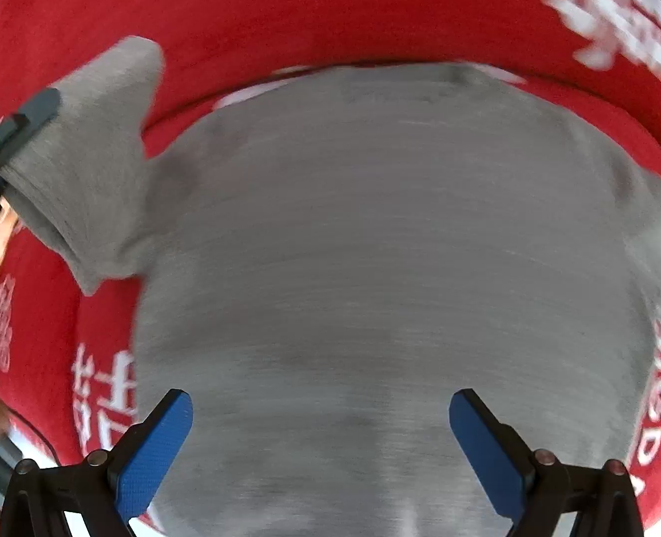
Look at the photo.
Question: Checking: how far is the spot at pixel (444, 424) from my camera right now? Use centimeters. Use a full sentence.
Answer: The range from the camera to the spot at pixel (444, 424) is 14.4 centimeters.

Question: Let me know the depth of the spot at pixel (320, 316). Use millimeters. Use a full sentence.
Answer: The distance between the lens and the spot at pixel (320, 316) is 174 millimeters.

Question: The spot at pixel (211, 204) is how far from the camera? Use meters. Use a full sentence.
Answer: The spot at pixel (211, 204) lies at roughly 0.215 meters from the camera.

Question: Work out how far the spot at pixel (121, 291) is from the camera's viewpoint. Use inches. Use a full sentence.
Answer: The spot at pixel (121, 291) appears at a camera distance of 9.2 inches.

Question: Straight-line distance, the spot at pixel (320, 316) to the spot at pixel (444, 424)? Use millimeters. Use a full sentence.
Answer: A string stretched from the spot at pixel (320, 316) to the spot at pixel (444, 424) would measure 94 millimeters.

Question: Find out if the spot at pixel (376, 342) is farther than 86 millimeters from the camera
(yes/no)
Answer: Yes.

